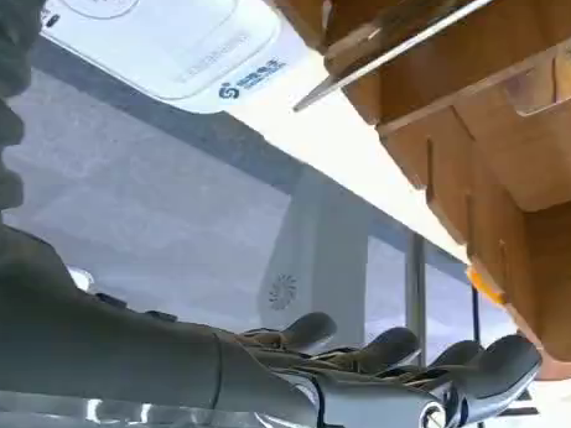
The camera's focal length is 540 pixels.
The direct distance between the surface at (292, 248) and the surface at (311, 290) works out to 13.6 centimetres.
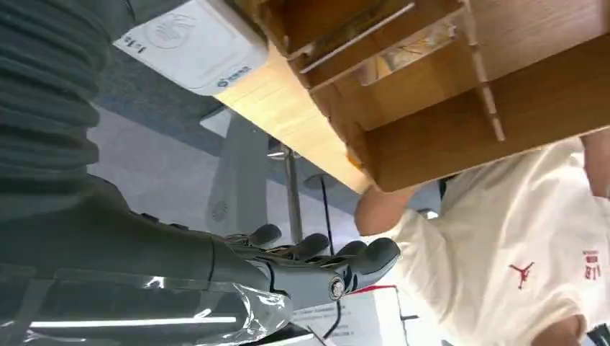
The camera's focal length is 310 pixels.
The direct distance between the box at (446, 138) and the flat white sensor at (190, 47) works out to 21.1 centimetres.
